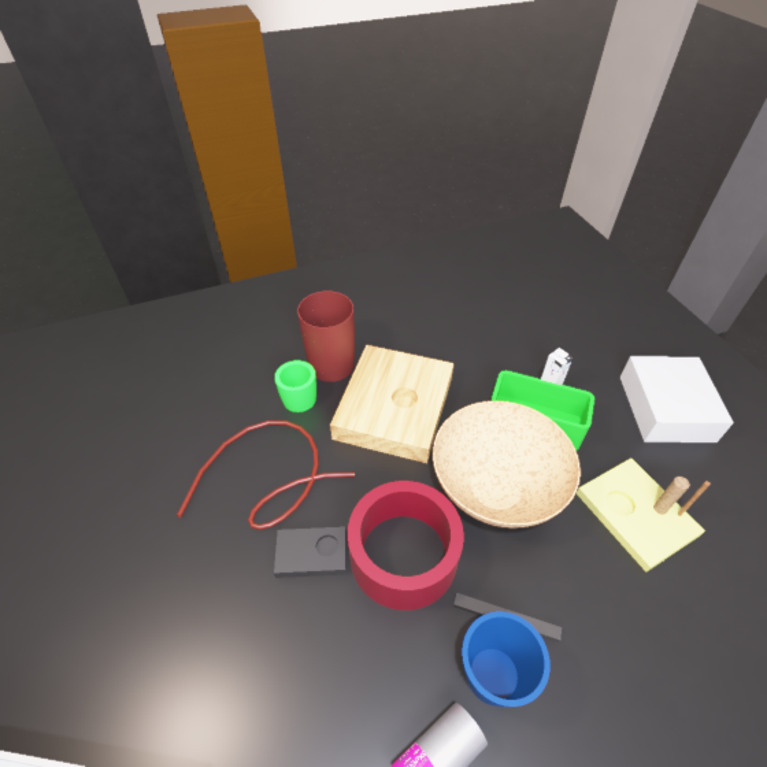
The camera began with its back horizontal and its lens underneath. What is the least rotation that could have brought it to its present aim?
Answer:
41 degrees.
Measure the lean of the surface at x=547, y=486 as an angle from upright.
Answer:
44 degrees.
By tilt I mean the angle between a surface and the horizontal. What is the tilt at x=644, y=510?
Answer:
0 degrees.
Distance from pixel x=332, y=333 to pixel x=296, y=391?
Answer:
7 centimeters.
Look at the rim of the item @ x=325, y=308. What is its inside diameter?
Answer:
6 centimeters.
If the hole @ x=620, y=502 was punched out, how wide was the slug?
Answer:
3 centimeters.
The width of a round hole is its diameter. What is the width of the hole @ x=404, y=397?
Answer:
3 centimeters.
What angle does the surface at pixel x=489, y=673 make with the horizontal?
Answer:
0 degrees.
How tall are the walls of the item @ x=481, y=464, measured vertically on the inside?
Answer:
5 centimeters.
